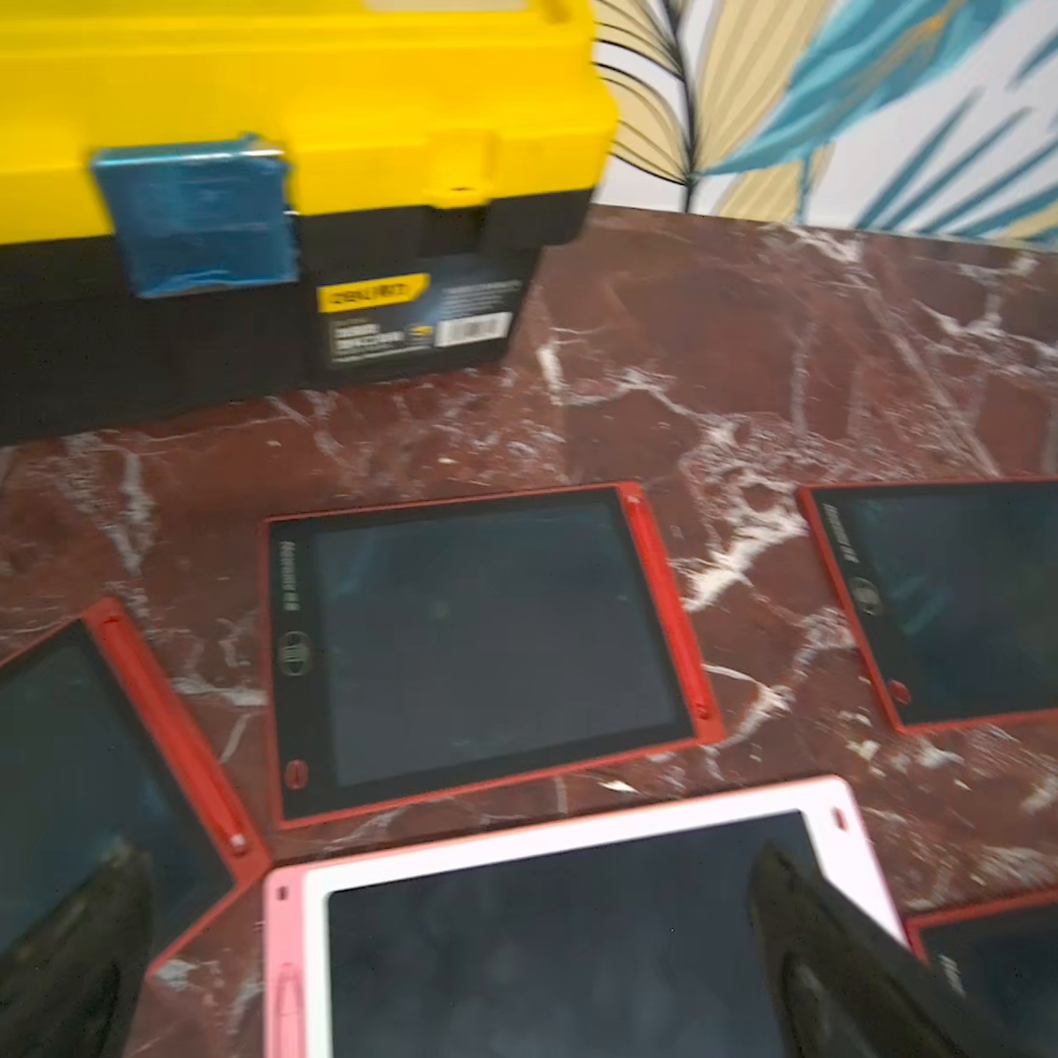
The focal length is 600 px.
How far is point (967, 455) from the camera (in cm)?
41.6
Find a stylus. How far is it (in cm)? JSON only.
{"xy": [141, 676], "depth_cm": 27.6}
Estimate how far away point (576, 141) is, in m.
0.25
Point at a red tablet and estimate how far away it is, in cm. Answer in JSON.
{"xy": [1002, 606], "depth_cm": 36.2}
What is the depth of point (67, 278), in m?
0.23
